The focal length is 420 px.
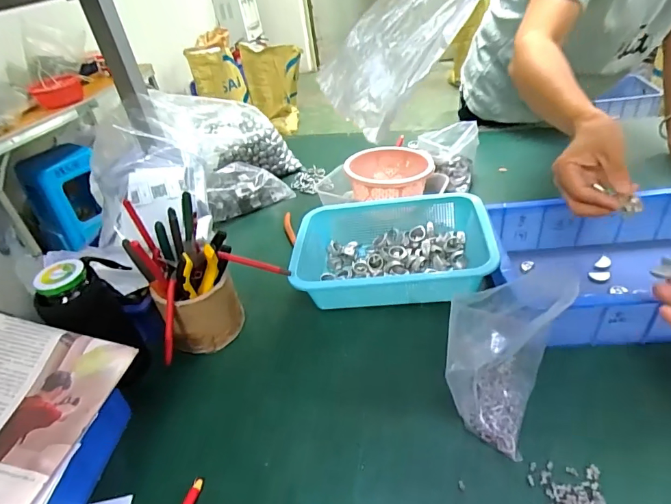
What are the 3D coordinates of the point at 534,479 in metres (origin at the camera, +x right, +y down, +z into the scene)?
(0.183, 0.209, 0.388)

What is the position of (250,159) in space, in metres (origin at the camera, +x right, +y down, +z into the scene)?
(-0.171, -0.187, 0.850)

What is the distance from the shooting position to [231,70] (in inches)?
97.91

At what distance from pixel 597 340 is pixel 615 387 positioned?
56 mm

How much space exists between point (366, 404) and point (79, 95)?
6.037 ft

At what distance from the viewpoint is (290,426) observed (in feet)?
1.530

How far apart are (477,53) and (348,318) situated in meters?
0.695

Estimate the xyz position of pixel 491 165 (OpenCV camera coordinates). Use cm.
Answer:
(31.8, -17.7, 86.3)

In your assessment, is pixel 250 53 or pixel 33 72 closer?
pixel 33 72

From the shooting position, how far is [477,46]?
3.071 ft

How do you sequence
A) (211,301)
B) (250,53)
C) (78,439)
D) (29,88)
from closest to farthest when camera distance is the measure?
(78,439) → (211,301) → (29,88) → (250,53)

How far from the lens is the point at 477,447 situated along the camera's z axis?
42.2cm

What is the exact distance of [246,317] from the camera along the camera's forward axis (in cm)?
60.9

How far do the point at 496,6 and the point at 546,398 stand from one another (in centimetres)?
78.7

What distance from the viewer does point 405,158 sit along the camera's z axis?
2.581ft

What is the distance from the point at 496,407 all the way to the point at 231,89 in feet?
8.244

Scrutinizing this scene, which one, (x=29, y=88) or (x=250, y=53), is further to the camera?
(x=250, y=53)

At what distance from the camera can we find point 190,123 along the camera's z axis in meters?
0.823

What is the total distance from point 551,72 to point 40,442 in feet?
2.255

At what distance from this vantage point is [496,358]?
1.383 feet

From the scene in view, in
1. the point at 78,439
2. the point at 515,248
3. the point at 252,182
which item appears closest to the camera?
the point at 78,439

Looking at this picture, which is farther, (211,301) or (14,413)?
(211,301)

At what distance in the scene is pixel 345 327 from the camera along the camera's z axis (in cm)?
60.3
